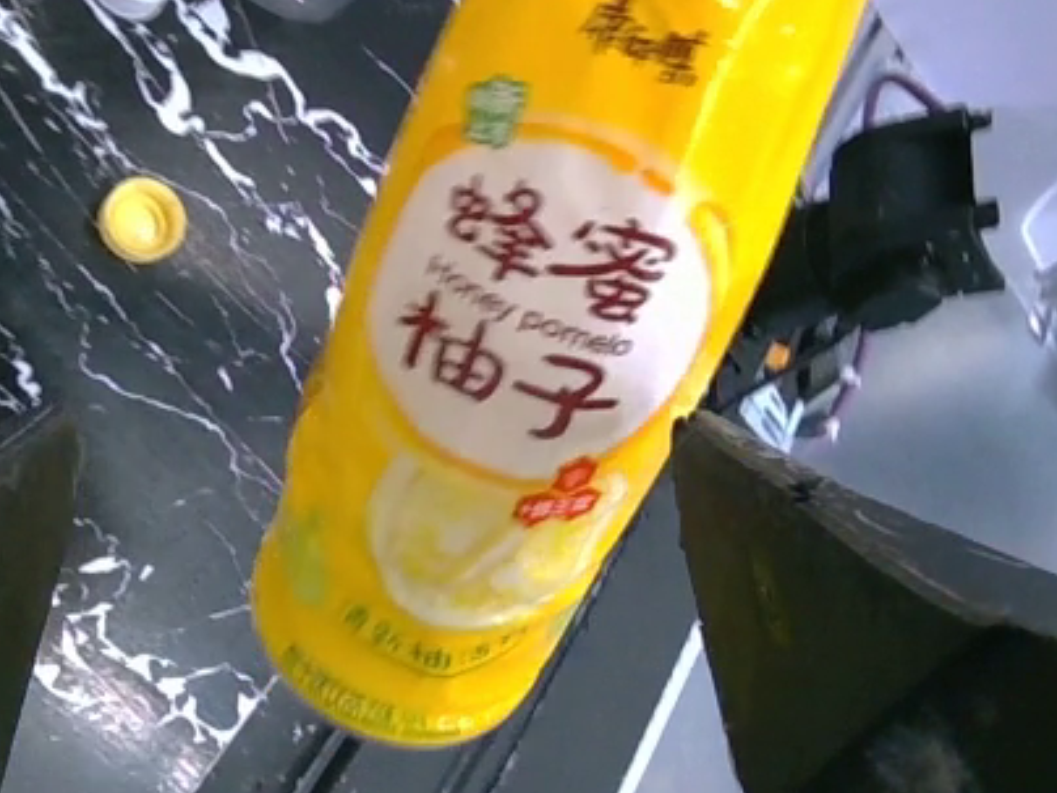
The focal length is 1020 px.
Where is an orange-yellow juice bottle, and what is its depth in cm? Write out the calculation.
Pixel: (571, 231)
Edge pixels: (414, 108), (768, 258)
Size in pixels = √((768 − 414)² + (258 − 108)²) = 384 px
True size ≈ 5.5 cm
Distance from the camera = focal length × true size ÷ size in pixels = 1020 × 5.5 ÷ 384 = 14.6 cm
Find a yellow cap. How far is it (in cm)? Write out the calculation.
Pixel: (142, 218)
Edge pixels: (111, 250), (171, 191)
Size in pixels = √((171 − 111)² + (250 − 191)²) = 84 px
True size ≈ 3.3 cm
Distance from the camera = focal length × true size ÷ size in pixels = 1020 × 3.3 ÷ 84 = 40.1 cm
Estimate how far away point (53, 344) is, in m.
0.36
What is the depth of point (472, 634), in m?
0.18
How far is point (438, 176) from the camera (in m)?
0.15
